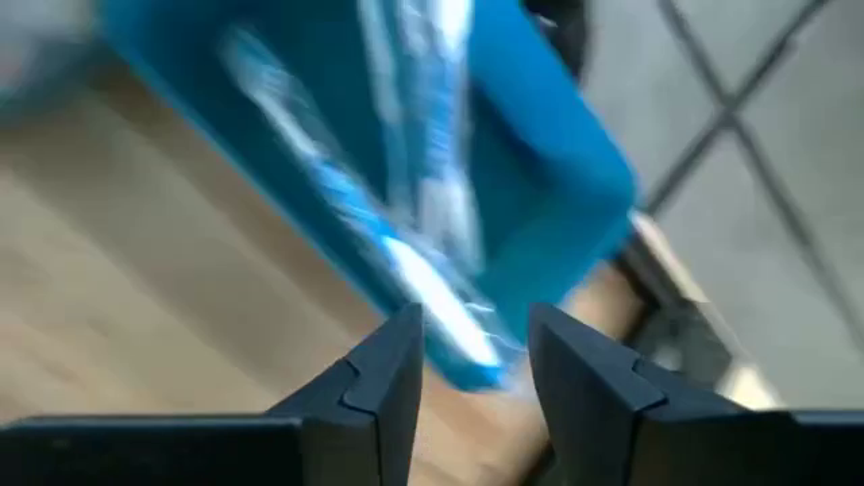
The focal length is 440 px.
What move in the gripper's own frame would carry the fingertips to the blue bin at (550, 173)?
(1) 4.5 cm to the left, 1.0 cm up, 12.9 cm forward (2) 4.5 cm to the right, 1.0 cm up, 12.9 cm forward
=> (2)
